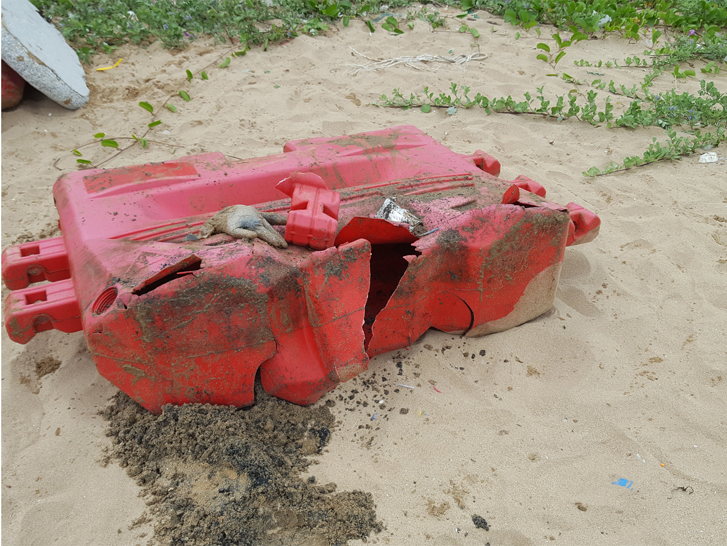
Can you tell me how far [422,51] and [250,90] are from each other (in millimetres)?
1735

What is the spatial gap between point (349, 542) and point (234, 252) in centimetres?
104

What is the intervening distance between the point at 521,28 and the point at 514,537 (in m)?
5.08

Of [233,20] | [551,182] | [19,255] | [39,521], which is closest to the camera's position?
[39,521]

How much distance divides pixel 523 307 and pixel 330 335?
0.97 m

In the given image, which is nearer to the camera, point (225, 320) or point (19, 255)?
point (225, 320)

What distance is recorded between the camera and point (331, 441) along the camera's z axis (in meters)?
2.01

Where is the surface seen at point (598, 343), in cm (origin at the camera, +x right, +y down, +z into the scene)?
(109, 33, 244)

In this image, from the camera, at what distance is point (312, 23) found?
521cm

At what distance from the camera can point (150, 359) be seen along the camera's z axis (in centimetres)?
180

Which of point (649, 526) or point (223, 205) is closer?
point (649, 526)

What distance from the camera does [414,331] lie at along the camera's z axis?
2234 millimetres

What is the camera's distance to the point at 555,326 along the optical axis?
2498 millimetres

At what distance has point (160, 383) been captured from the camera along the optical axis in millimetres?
1863

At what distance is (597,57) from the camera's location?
495 centimetres

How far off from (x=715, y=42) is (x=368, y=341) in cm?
480

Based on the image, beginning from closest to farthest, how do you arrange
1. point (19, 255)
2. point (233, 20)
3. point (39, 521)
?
point (39, 521)
point (19, 255)
point (233, 20)

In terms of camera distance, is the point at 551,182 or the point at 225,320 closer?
the point at 225,320

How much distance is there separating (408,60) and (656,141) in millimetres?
2252

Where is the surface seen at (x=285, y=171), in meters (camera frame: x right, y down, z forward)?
(-0.37, -0.49, 2.54)

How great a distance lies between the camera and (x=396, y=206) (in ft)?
7.25

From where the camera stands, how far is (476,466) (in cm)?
194

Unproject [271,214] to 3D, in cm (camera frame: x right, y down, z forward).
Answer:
(-38, -24, 215)
